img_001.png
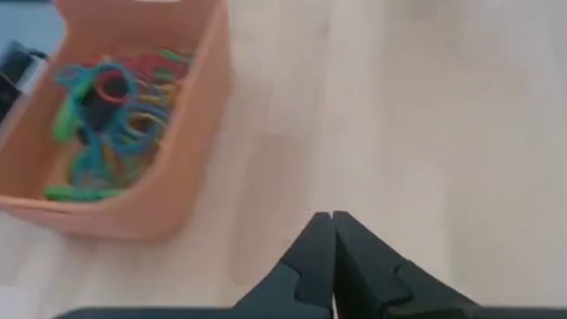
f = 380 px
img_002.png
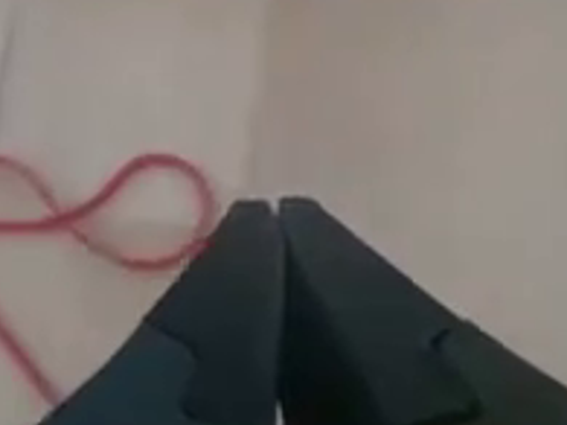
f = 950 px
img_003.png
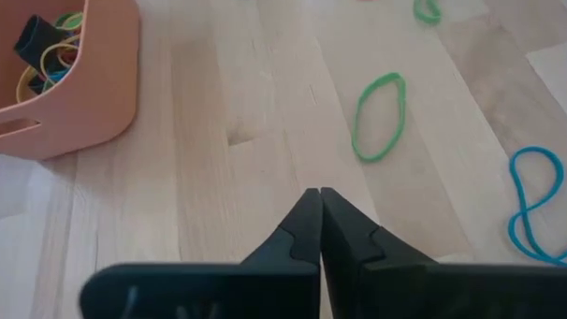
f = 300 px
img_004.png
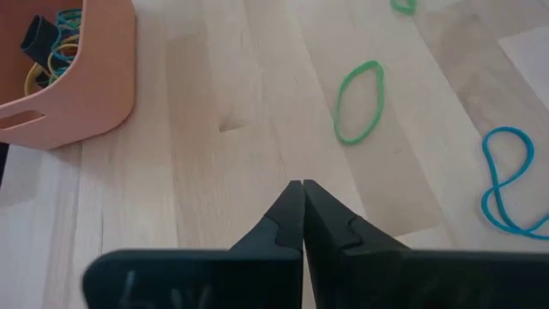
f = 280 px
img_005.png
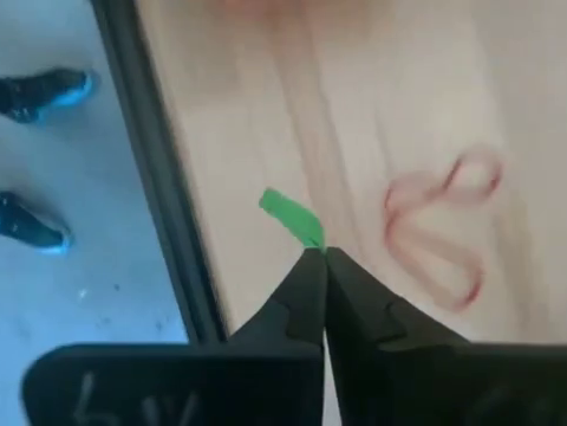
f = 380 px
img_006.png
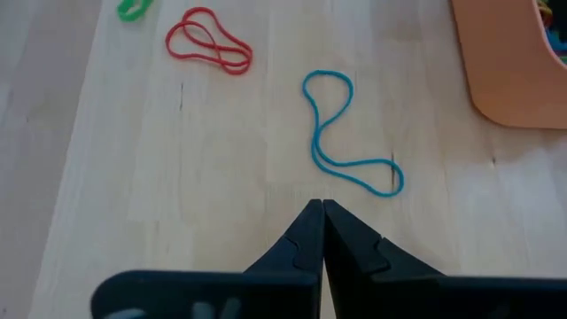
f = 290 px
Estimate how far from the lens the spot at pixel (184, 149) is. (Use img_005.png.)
Maybe 9.3 inches.

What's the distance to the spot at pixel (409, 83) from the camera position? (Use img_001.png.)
Roughly 12.5 inches from the viewpoint.

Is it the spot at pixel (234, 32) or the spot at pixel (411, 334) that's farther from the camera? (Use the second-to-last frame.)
It would be the spot at pixel (234, 32).

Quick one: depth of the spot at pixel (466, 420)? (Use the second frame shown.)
About 2.6 inches from the camera.

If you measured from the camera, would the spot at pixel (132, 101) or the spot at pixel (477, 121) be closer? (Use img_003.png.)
The spot at pixel (477, 121), by the look of it.

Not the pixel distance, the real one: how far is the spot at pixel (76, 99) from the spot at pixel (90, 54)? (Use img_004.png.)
Roughly 1.4 inches.

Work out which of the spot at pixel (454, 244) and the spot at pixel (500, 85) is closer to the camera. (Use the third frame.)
Looks like the spot at pixel (454, 244).

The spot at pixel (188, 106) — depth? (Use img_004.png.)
I'd estimate 10.2 inches.

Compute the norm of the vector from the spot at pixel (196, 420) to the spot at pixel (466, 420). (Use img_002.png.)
That's roughly 0.7 inches.

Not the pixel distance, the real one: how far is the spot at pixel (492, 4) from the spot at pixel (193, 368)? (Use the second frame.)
Estimated: 6.9 inches.

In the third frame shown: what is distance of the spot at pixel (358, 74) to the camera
9.7 inches or so.

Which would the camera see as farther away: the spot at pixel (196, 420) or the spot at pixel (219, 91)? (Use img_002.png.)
The spot at pixel (219, 91), I'd say.

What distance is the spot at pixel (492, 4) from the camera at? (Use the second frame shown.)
The spot at pixel (492, 4) sits about 8.9 inches away.

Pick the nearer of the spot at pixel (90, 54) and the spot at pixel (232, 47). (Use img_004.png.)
It looks like the spot at pixel (90, 54) is nearer.

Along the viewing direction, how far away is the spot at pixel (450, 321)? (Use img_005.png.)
Roughly 9.1 inches from the viewpoint.

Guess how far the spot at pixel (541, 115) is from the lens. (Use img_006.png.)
8.2 inches or so.

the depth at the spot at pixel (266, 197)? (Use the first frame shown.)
I'd say 10.6 inches.

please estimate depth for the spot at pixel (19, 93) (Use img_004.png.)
Approximately 11.2 inches.

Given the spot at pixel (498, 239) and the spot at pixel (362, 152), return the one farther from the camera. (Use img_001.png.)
Probably the spot at pixel (362, 152).

